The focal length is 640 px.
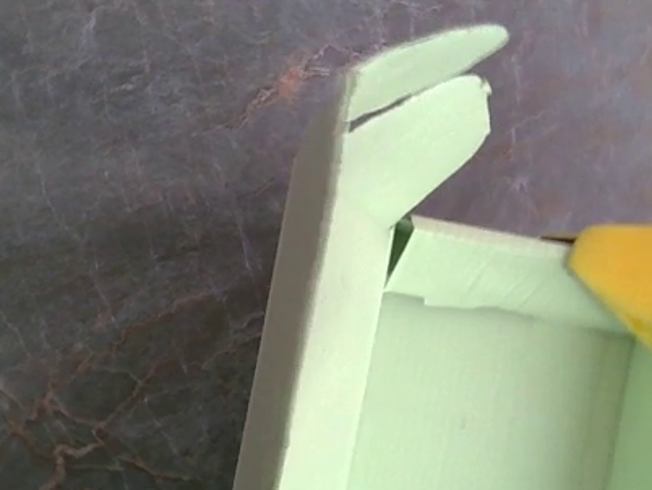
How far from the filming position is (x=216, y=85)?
0.215m

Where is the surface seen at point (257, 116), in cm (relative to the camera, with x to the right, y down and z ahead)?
(-2.5, -4.5, 22.8)

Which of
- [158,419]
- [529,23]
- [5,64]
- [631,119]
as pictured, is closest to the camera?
[5,64]

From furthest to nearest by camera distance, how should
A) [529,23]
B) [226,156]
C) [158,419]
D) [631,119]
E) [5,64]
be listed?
1. [631,119]
2. [529,23]
3. [226,156]
4. [158,419]
5. [5,64]

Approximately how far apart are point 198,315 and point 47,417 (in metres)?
0.057

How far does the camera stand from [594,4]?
1.713 feet

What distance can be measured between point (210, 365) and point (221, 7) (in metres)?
0.120

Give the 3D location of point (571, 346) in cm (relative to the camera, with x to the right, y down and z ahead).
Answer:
(8.5, 3.5, 22.4)

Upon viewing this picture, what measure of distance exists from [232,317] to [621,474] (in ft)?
0.476

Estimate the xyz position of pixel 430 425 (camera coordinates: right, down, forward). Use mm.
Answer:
(36, 62, 216)

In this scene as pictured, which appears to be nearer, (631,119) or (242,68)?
(242,68)

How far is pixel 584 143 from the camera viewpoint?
1.624 ft

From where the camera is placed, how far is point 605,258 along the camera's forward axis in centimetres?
20.1

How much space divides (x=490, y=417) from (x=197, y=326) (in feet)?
0.344

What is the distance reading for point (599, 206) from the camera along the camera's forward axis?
51.4 cm

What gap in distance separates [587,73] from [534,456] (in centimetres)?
37.4

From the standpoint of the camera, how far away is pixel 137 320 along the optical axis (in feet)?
0.609

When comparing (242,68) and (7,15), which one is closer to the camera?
(7,15)

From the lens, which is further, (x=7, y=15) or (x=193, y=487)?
(x=193, y=487)

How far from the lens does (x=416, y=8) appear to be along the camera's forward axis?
1.032 ft

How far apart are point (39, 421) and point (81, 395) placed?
0.013 m

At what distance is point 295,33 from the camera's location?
0.247m

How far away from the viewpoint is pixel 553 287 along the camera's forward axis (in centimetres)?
21.4
